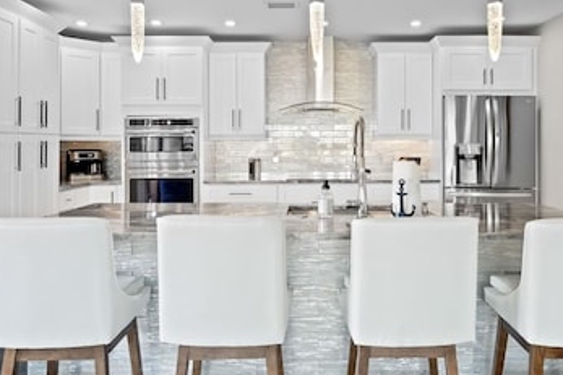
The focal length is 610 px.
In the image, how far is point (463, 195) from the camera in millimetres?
5841

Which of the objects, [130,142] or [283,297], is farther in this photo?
[130,142]

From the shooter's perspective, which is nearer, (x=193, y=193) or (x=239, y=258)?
(x=239, y=258)

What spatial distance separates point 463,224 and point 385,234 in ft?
0.95

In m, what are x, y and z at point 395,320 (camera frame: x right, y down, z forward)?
(0.42, 0.49, 2.28)

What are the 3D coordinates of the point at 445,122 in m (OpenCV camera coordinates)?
(1.60, -0.63, 5.89)

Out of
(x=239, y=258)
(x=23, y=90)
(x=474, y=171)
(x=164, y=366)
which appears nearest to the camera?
(x=239, y=258)

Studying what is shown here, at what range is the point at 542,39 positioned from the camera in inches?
226

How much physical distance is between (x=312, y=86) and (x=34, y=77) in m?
2.66

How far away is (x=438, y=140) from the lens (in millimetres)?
5961

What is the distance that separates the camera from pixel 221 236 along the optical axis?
88.4 inches

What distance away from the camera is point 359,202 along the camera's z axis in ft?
10.8

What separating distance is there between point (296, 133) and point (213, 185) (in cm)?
115

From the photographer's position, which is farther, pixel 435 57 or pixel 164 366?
pixel 435 57

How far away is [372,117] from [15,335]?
15.8 ft

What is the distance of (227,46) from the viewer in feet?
20.3

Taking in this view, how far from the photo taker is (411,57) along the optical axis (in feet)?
19.9

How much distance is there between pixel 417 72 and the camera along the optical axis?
6069 mm

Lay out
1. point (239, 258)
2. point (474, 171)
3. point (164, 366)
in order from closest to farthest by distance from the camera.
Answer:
1. point (239, 258)
2. point (164, 366)
3. point (474, 171)

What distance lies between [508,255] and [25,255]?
2.06m

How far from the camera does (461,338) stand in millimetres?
2305

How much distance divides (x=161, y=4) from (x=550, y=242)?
12.6 ft

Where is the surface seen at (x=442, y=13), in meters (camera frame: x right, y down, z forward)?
(1.40, -1.51, 5.21)
